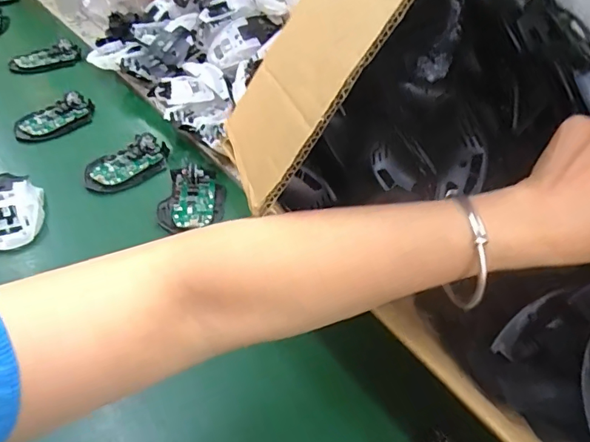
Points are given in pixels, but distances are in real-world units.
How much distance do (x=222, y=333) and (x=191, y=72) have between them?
555 millimetres

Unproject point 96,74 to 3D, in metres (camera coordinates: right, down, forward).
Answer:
(-0.333, -0.246, 0.800)

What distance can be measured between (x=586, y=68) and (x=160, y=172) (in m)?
0.472

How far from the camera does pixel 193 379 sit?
401 mm

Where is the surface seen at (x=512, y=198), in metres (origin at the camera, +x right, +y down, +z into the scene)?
(0.123, -0.012, 0.272)

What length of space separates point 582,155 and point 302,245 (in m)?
0.159

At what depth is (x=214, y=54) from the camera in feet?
2.426

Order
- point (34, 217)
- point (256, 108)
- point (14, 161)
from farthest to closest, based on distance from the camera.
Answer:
point (14, 161), point (34, 217), point (256, 108)

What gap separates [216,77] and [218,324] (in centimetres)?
52.2

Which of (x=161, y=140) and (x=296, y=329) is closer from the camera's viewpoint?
(x=296, y=329)

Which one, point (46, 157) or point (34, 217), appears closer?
point (34, 217)

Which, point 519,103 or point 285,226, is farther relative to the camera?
point 519,103

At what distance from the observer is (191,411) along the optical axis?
15.23 inches

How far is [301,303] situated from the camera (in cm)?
26.3

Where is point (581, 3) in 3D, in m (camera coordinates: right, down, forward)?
(0.228, -0.173, 0.385)

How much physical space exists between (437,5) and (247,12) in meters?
0.397

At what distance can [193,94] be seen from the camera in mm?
689

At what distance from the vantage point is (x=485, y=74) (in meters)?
0.385

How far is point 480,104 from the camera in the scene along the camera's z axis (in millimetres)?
384

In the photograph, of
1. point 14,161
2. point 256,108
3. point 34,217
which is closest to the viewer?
point 256,108

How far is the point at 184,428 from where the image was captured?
14.89 inches

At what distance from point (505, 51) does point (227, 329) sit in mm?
296

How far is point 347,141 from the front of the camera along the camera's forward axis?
1.249ft
